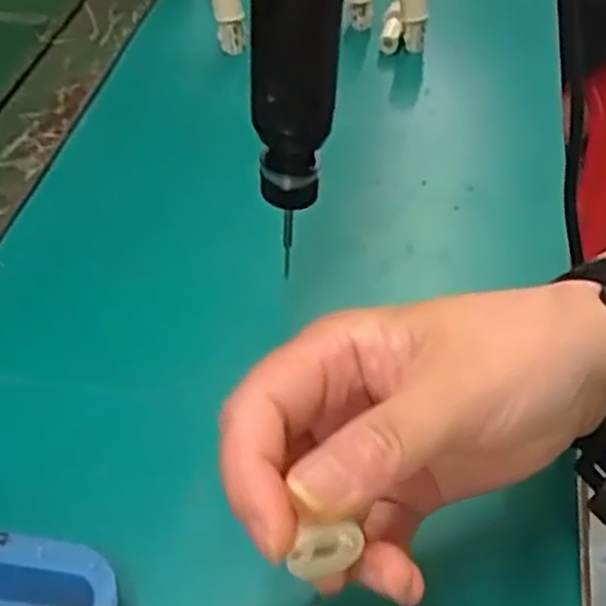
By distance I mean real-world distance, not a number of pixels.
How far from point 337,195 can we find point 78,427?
0.203 meters

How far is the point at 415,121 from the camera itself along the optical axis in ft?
1.771

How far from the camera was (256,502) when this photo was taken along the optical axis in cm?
18.8

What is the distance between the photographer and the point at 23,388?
0.372 meters

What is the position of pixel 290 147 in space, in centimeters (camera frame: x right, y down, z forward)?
(-0.3, -5.9, 33.3)

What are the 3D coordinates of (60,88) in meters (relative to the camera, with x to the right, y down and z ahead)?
(-0.148, -0.128, 0.559)

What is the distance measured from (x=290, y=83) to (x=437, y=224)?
0.543ft

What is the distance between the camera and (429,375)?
0.208 metres

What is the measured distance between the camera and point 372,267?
438 mm

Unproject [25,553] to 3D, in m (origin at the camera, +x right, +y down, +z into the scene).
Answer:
(-0.099, 0.091, 0.286)

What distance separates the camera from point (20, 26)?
2.173ft

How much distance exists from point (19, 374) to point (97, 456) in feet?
0.163

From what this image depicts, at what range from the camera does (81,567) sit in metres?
0.281

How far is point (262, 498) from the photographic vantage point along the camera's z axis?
7.41 inches

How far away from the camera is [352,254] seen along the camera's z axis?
445 mm
